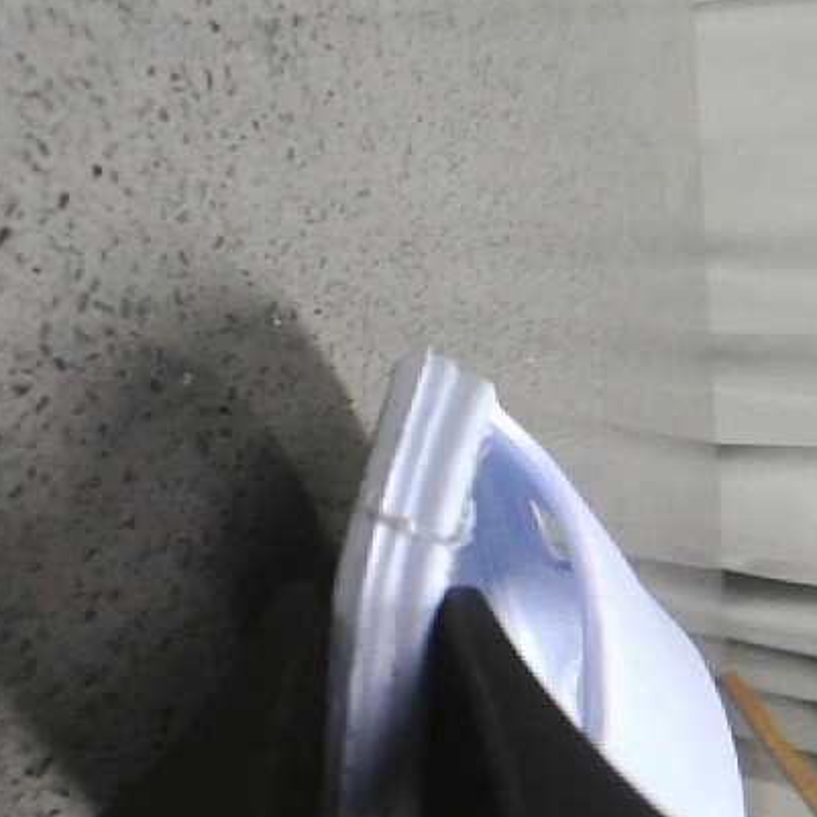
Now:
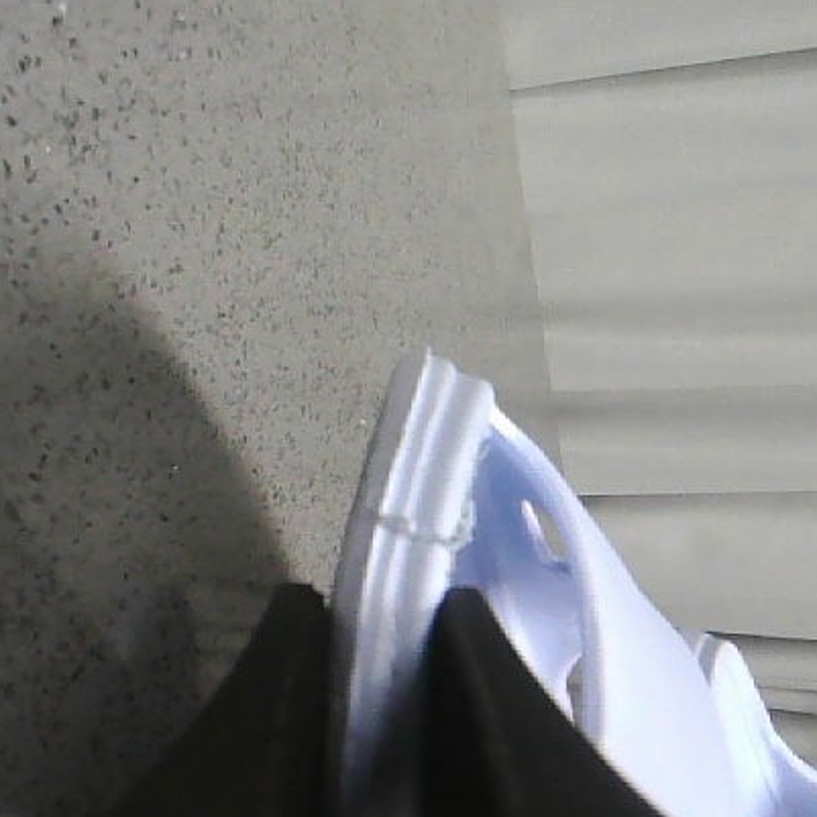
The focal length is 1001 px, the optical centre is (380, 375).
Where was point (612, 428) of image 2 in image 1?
[773, 375]
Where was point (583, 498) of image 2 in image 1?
[733, 445]
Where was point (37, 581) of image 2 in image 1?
[220, 521]
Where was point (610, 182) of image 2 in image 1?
[799, 107]
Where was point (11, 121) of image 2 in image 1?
[211, 24]
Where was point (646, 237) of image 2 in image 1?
out of view
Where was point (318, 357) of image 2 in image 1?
[493, 291]
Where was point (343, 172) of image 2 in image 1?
[528, 89]
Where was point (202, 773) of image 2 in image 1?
on the gripper
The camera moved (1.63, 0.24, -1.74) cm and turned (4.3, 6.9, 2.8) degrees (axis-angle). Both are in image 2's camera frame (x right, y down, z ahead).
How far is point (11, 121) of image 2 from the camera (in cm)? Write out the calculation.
Same point in image 1: (211, 24)
Lens distortion: small
With the camera's turn undone = (211, 24) rotated by (-4.3, -6.9, -2.8) degrees = (74, 109)
Shift in x = 74 - 11 = 63 px
Pixels from centre = 74 - 380 = -306 px
Depth = (focal length × move right - pixels from centre × move ahead) / shift = (1001 × 1.63 - (-306) × (-1.74)) / 63 = (1631.63 - 532.44) / 63 = 1099.19 / 63 = 17.4 cm
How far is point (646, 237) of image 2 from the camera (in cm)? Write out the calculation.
Same point in image 1: out of view, so can't triangulate
Estimated depth ≈ 67.0 cm
